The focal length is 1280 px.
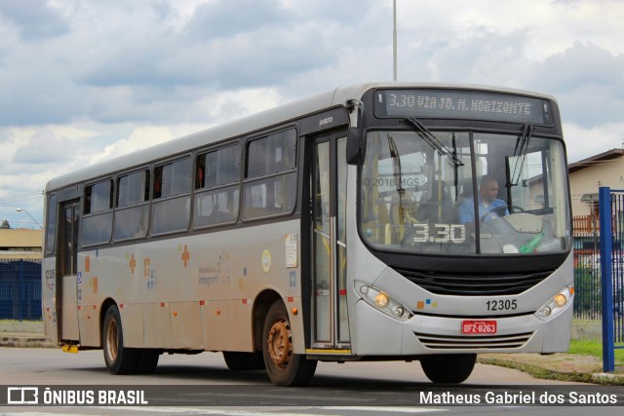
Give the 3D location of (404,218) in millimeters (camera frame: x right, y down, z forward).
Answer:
(1004, 117, 13938)

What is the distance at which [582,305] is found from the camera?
2503cm

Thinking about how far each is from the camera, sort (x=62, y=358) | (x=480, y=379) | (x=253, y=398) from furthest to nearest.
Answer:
(x=62, y=358) > (x=480, y=379) > (x=253, y=398)

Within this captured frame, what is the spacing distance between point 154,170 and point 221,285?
3.41 meters

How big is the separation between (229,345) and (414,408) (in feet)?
18.6

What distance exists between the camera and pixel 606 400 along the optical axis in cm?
1284

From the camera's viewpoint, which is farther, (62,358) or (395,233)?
(62,358)

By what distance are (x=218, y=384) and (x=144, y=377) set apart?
3224 mm

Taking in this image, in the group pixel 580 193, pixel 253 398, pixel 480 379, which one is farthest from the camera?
pixel 580 193

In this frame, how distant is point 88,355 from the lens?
3084 cm

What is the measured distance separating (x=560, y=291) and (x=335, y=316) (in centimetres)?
257

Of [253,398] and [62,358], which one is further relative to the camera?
[62,358]

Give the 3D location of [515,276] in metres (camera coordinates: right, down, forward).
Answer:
(2.26, 0.76, 14.20)

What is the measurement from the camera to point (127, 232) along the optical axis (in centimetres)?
2105

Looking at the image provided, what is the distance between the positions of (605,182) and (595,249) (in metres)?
41.9

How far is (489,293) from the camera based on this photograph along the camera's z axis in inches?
552

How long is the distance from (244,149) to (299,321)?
9.79 ft

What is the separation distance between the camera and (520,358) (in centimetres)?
2256

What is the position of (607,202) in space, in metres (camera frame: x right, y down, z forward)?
(3.89, -0.08, 16.81)

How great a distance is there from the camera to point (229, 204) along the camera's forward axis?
675 inches

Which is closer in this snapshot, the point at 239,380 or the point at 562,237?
the point at 562,237

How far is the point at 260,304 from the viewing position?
16.3 metres

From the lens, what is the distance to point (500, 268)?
14.1 meters
